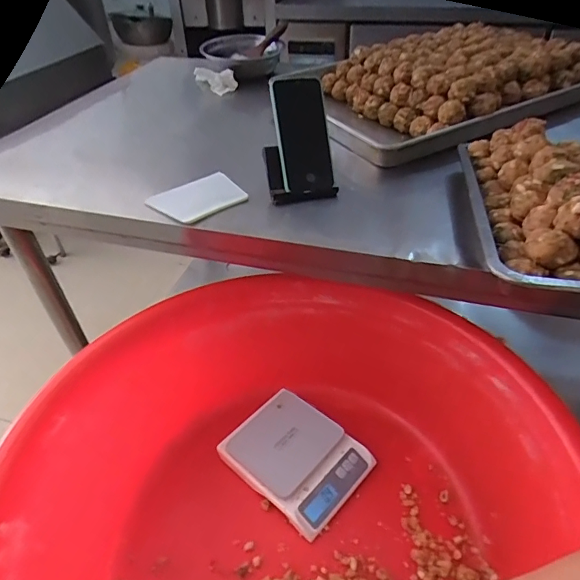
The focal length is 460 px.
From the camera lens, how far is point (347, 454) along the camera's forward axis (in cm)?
67.4

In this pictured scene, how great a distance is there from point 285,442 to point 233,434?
0.079 metres

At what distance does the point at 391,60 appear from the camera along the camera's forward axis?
827mm

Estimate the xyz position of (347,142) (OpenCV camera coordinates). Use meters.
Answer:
(0.101, -0.260, 0.802)

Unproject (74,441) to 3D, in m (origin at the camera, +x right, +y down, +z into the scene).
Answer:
(-0.272, 0.191, 0.574)

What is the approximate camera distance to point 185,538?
60.2 centimetres

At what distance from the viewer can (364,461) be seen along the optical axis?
0.678m

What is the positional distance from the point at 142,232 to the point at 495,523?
609mm

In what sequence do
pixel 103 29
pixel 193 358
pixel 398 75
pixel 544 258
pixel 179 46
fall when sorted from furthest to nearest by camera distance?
pixel 103 29
pixel 179 46
pixel 398 75
pixel 193 358
pixel 544 258

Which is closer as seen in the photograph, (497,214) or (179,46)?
(497,214)

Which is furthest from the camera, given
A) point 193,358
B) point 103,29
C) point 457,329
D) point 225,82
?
point 103,29

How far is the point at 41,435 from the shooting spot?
533 millimetres

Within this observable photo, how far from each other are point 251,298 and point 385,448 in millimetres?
312

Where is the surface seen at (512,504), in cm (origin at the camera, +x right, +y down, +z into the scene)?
(27.7, 26.7, 56.6)

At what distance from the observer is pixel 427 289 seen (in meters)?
0.594

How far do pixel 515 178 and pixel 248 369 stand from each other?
489 mm

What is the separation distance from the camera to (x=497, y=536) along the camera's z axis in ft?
1.882

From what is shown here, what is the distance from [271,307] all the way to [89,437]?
1.032ft

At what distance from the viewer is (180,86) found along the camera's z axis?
3.123 feet

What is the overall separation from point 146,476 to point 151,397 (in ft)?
0.359

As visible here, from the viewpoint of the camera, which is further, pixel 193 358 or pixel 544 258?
pixel 193 358

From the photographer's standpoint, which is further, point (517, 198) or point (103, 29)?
point (103, 29)

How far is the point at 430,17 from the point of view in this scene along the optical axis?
983 millimetres
